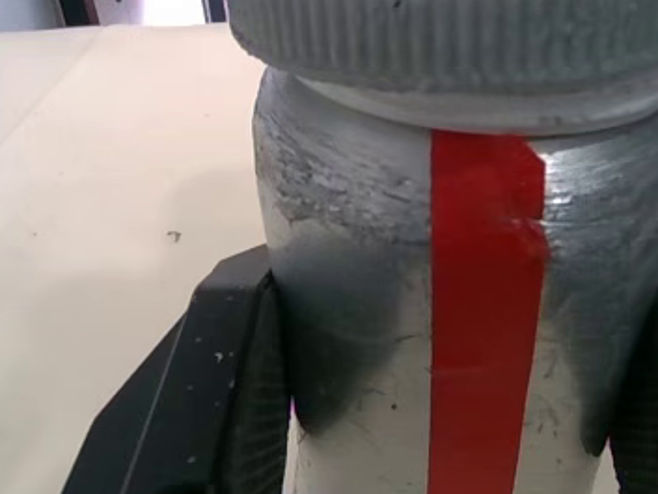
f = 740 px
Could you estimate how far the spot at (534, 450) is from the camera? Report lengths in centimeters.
7.5cm
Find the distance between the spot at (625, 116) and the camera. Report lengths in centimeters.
5.9cm
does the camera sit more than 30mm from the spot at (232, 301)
yep
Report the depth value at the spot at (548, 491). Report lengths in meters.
0.080m
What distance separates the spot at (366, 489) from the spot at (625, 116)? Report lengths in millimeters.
49mm
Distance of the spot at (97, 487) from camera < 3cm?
nope
